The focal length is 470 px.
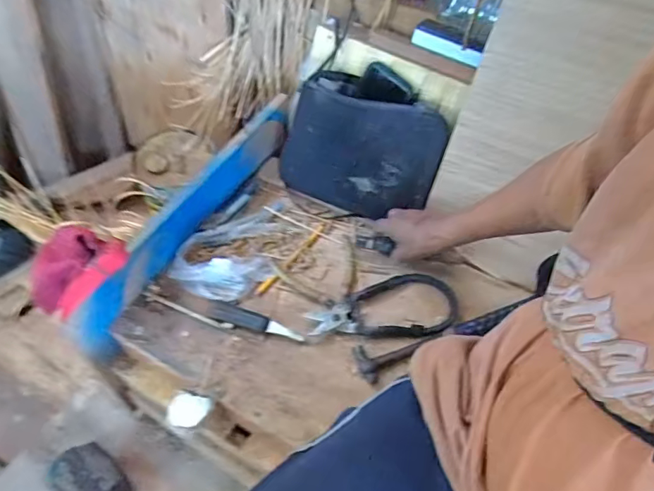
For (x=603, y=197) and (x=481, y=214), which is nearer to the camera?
(x=603, y=197)

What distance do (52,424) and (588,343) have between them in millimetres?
902

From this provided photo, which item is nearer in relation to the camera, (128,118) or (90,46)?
(90,46)

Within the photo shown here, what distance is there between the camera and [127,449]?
31.54 inches

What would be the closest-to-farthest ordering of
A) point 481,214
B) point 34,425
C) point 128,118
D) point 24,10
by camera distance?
point 481,214
point 34,425
point 24,10
point 128,118

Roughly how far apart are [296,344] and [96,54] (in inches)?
33.91

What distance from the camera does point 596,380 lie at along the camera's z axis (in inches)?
10.81

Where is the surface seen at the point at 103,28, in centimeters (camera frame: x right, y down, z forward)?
(-49.2, -47.5, 101.0)

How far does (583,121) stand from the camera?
0.60m

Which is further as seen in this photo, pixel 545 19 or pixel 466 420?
pixel 545 19

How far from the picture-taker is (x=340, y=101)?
0.66 meters

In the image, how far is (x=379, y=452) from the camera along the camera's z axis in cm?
48.1

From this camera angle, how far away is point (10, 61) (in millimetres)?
1020

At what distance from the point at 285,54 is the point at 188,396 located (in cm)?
60.8

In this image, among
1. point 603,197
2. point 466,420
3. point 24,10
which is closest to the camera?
point 603,197

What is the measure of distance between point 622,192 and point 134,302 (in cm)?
59.5

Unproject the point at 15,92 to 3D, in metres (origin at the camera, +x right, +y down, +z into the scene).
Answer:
(-0.733, -0.358, 1.071)

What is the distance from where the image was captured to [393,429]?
0.49 metres

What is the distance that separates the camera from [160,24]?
0.94m

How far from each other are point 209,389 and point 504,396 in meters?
0.36

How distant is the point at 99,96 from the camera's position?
1.13 meters

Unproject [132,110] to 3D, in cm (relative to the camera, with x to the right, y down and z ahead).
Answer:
(-48.5, -33.6, 115.1)

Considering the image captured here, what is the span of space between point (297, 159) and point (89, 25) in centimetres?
64.8
